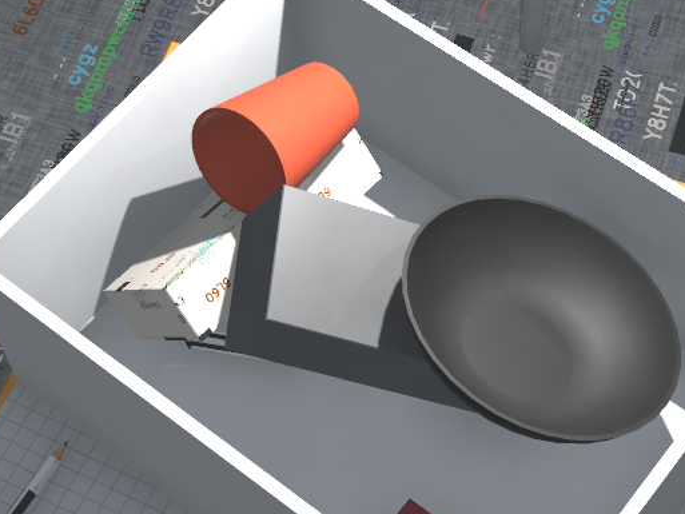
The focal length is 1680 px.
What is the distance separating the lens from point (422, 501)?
1.08 meters

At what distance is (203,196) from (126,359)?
0.437 ft

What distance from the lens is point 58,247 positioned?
1.06 meters

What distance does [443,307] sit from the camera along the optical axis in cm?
101.8

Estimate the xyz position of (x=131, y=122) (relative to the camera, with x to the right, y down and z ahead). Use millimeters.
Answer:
(-131, -83, 1044)

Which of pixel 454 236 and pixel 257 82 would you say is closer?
pixel 454 236

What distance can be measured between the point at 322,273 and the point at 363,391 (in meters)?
0.15

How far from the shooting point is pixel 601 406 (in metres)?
1.00

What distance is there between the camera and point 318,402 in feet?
3.67

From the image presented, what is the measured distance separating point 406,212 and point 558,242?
159 mm

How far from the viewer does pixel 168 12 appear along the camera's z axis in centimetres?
208.5

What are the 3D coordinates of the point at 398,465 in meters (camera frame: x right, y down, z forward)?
(0.037, 0.136, 1.094)

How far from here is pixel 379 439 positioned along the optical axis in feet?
3.62

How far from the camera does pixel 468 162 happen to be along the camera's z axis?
3.727 ft

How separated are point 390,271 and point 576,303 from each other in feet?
0.41
